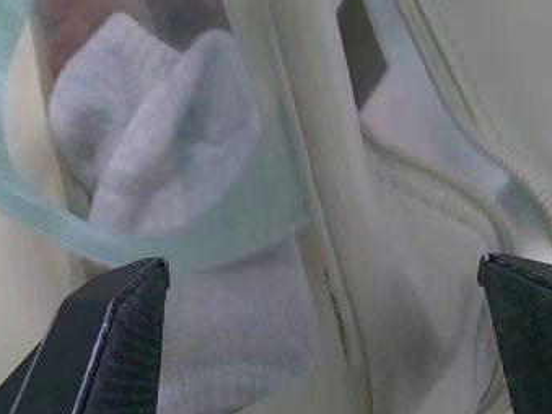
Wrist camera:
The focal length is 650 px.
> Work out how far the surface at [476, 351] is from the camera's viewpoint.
Estimated at 109 millimeters.
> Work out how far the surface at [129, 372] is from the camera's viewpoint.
Estimated at 75 millimeters.
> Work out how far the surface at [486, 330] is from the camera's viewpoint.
Estimated at 110 millimeters.
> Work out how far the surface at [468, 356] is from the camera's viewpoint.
Estimated at 107 millimeters.
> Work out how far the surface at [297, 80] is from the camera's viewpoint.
Estimated at 101 millimeters.
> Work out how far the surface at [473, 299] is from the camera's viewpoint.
Estimated at 109 millimeters.
